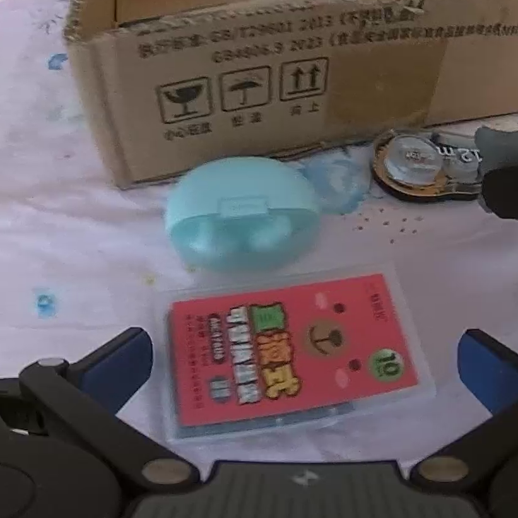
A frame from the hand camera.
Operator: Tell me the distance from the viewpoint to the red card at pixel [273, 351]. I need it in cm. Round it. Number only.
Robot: 15
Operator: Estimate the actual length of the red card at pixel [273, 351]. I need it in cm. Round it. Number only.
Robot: 8
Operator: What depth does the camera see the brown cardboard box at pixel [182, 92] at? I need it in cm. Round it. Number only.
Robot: 17
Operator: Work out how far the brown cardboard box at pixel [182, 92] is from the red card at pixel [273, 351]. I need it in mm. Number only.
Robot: 99
